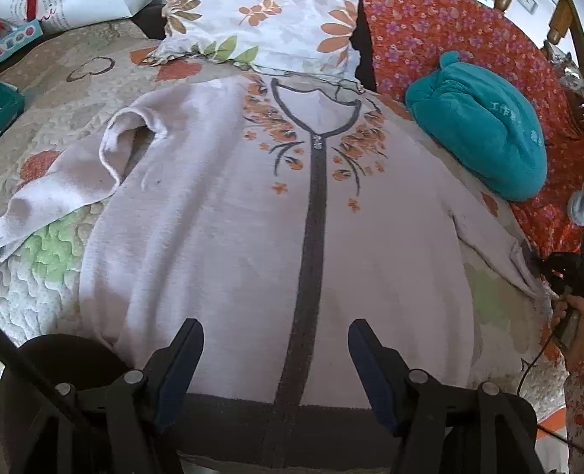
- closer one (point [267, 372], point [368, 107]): Point [267, 372]
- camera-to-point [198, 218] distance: 0.240 m
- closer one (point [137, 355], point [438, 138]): Point [137, 355]
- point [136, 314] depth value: 0.175 m
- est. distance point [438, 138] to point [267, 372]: 0.534 m
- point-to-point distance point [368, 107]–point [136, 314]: 0.509 m
